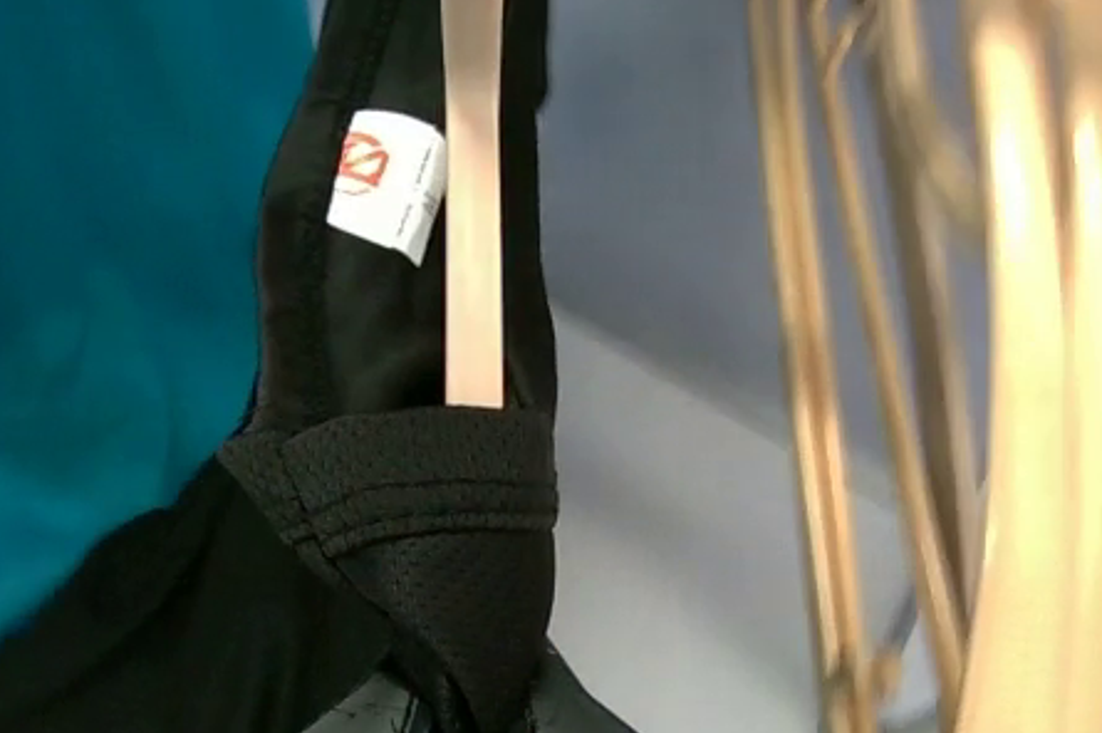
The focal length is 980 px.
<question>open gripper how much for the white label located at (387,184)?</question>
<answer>1.5 cm</answer>
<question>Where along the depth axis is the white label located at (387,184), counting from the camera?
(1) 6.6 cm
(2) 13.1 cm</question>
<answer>(2)</answer>
